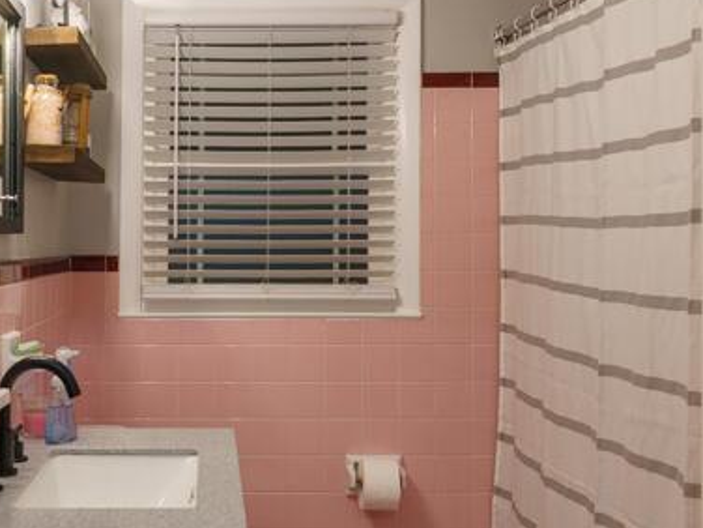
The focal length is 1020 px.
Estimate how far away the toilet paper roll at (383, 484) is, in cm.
304.7
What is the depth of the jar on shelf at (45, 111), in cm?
237.5
